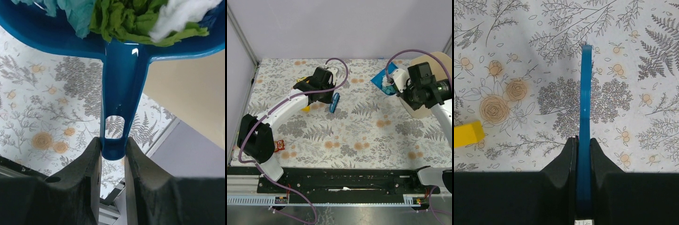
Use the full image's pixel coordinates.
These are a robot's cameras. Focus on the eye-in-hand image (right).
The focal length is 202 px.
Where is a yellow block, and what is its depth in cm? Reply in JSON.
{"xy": [458, 135], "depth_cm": 25.1}
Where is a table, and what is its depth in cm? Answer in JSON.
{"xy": [678, 122], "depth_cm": 30.1}
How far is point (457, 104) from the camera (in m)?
0.269
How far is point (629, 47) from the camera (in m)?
0.277
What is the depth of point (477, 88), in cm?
26.8
